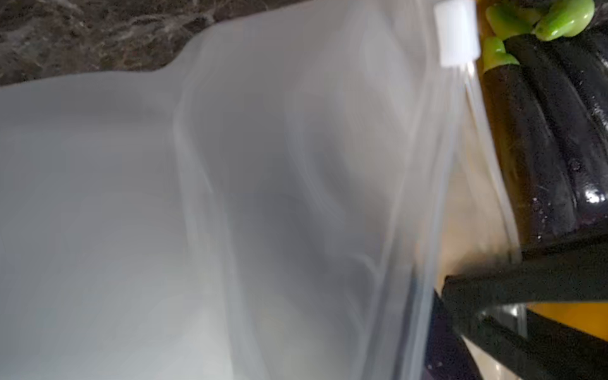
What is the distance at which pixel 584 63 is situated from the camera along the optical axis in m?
0.278

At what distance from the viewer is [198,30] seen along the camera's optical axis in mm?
235

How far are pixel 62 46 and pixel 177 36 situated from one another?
0.159ft

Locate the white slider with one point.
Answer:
(456, 31)

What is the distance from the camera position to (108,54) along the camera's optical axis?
0.219m

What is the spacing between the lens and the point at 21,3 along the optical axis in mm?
211

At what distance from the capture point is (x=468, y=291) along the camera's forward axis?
0.118m

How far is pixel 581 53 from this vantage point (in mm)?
281

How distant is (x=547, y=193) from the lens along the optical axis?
0.247 metres

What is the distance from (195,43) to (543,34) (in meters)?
0.213

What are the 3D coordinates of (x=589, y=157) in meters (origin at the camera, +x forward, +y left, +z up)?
(0.260, -0.191, 0.021)

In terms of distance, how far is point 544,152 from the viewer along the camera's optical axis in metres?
0.253

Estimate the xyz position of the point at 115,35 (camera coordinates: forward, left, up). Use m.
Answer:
(0.221, 0.084, 0.065)
